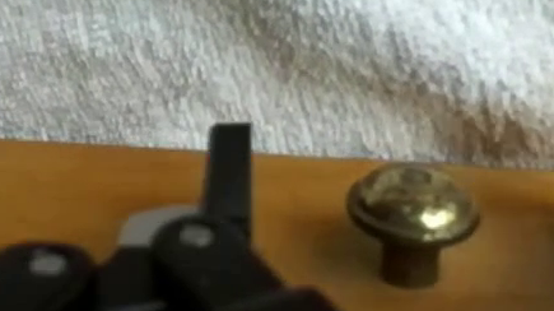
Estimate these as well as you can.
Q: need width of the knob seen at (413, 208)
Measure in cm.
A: 2cm
